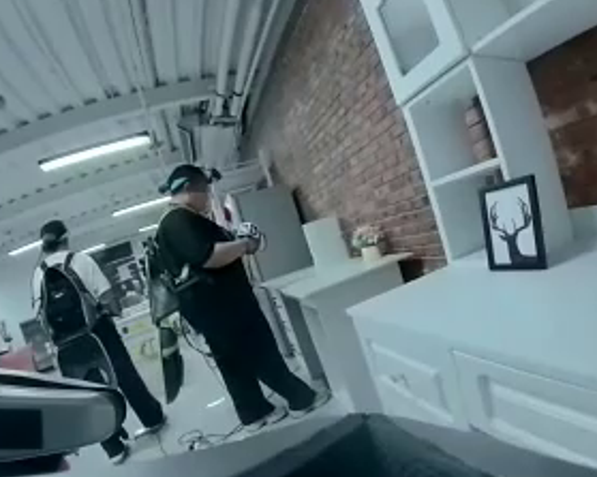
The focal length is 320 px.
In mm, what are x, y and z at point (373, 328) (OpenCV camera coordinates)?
(160, 199, 680)

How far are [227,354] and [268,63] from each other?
7.593ft

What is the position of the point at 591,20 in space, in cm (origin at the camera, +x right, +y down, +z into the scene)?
(59.9, -49.9, 44.7)

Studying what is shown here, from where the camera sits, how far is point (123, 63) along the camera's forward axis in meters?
2.58

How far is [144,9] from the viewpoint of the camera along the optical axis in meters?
2.06

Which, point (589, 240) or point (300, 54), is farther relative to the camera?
point (300, 54)

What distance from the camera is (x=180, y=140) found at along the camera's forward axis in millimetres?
4203

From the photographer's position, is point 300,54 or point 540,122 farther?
point 300,54

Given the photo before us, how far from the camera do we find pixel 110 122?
3.19 meters

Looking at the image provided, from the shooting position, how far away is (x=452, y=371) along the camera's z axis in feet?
1.42

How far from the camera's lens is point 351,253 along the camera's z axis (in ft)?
7.20

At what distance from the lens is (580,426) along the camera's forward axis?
0.23 meters

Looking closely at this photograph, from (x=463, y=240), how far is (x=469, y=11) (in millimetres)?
623

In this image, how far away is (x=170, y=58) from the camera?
2.77m

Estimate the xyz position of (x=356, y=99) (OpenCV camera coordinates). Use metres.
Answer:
(0.284, -0.743, 1.635)

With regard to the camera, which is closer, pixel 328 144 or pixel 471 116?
pixel 471 116

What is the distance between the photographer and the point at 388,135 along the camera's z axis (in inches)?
57.74

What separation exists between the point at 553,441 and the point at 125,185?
508.9cm

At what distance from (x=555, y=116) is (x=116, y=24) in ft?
9.18

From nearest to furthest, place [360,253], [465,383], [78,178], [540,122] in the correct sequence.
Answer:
[465,383], [540,122], [360,253], [78,178]

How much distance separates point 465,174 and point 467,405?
21.79 inches

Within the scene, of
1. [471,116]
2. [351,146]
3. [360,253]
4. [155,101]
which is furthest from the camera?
[155,101]

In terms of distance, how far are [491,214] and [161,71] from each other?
3.25 m
